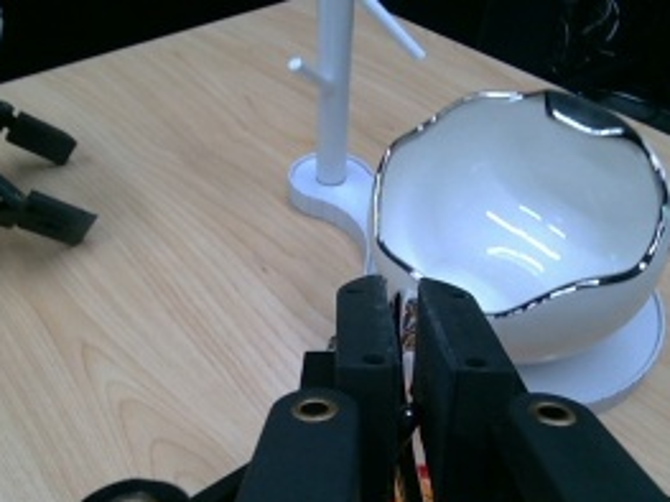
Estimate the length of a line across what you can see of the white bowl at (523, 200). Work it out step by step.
Real size ~ 13.5 cm
Edges: (395, 141), (654, 289)
Size in pixels = sqrt((654 - 395)**2 + (289 - 141)**2) = 298 px
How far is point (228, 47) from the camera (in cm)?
54.0
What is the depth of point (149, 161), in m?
0.41
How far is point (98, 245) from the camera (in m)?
0.34
